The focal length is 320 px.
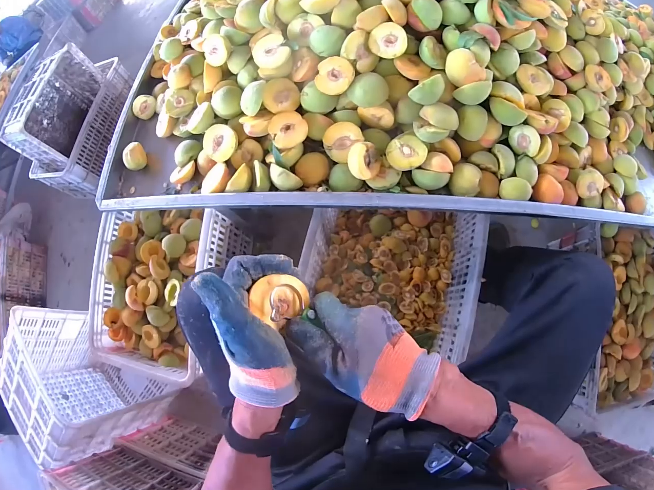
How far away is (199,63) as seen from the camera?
0.561 metres

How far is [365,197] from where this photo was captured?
460 mm

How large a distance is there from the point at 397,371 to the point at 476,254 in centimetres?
43.6

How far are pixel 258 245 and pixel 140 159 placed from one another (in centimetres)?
45.5

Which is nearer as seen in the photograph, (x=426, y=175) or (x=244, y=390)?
(x=244, y=390)

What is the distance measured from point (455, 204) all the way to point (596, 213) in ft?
0.978

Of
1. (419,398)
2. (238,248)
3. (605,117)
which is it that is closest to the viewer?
(419,398)

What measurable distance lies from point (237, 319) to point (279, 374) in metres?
0.056

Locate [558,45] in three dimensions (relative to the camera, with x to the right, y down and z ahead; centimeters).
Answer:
(44.2, -39.6, 39.1)

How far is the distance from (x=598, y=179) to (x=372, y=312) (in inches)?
19.82

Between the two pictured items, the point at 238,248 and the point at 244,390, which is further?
the point at 238,248

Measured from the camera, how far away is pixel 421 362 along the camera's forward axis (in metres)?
0.252

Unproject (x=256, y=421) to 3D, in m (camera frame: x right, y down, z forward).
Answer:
(-0.065, 0.154, 0.241)

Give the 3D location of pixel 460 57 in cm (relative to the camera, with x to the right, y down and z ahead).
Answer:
(19.5, -28.2, 37.9)

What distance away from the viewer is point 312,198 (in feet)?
1.546

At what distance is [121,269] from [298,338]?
642 millimetres

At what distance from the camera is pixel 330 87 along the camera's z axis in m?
0.435

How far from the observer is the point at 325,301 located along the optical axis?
275 mm

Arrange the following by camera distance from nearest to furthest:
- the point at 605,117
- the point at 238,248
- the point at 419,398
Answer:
the point at 419,398, the point at 605,117, the point at 238,248

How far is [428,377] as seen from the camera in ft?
0.795

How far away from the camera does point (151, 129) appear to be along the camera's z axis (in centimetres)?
60.5

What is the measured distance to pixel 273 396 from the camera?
0.236m
